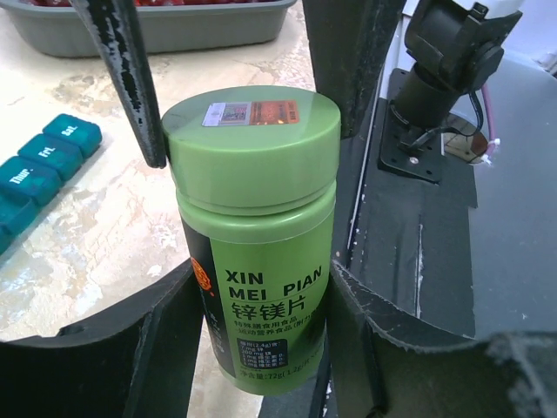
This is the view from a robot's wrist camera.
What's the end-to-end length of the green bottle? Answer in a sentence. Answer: A ruler laid along the green bottle would read about 4.3in.
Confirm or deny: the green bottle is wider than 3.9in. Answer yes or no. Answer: No.
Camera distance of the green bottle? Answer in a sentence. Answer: The green bottle appears at a camera distance of 3.0in.
